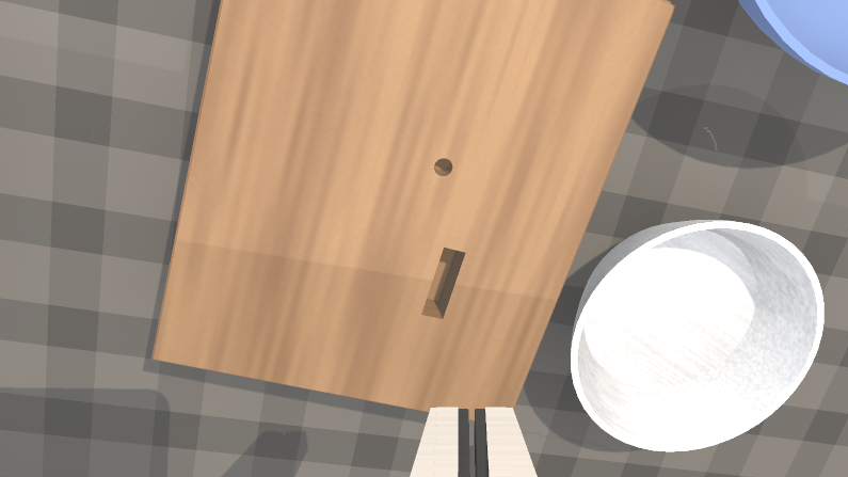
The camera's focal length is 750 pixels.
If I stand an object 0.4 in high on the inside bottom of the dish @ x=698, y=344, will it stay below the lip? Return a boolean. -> true
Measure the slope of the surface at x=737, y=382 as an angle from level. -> ~68 deg
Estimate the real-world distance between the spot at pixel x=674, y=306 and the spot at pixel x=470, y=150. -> ~3.2 in
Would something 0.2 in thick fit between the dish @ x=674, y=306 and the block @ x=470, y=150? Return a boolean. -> true
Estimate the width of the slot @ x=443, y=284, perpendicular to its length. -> ~0.2 in
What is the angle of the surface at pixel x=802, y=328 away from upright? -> ~19 deg
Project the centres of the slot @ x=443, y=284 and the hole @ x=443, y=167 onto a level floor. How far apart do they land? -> ~1.1 in
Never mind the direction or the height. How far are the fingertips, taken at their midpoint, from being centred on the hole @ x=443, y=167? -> ~0.6 in
